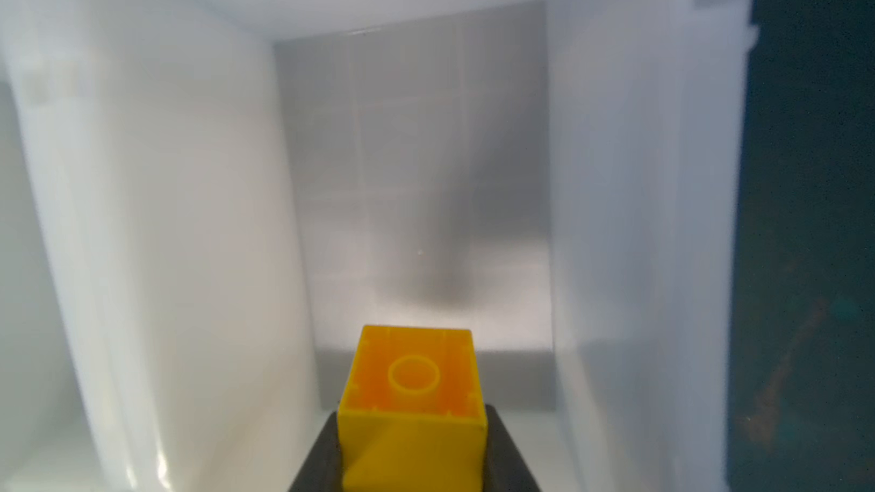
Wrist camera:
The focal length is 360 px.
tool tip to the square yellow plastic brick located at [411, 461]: 1.8 cm
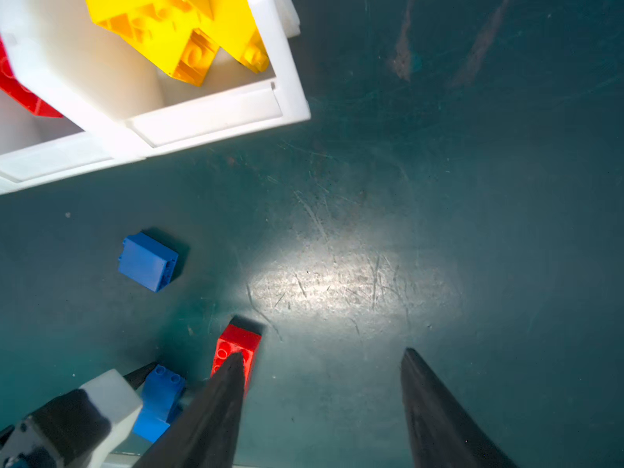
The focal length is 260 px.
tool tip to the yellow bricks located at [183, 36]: 17.3 cm
